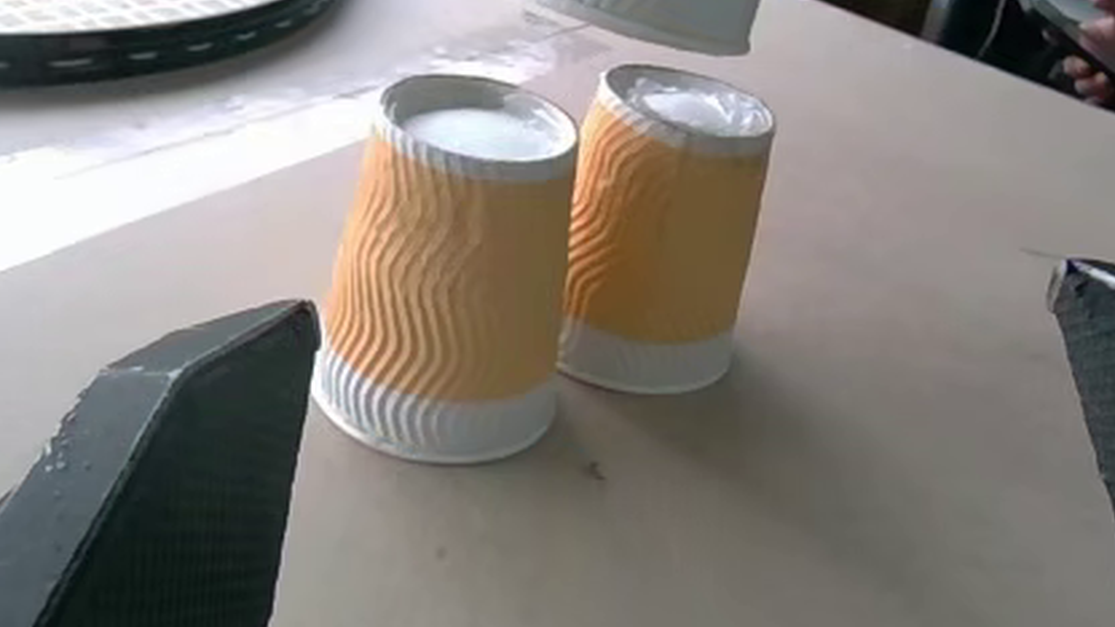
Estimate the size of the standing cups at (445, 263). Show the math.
Physical span ≈ 10.2 cm
Endpoints: (429, 463), (461, 76)
Span in pixels = sqrt((461 - 429)^2 + (463 - 76)^2) = 388 px
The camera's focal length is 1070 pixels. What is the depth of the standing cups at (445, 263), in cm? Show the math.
Distance = focal length * physical span / span in pixels = 1070 * 10.2 / 388 = 28.1 cm
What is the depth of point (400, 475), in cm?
26.7
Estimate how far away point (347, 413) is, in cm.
27.9
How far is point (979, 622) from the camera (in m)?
0.267
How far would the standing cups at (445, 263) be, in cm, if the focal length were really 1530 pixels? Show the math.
Distance = focal length * physical span / span in pixels = 1530 * 10.2 / 388 = 40.2 cm
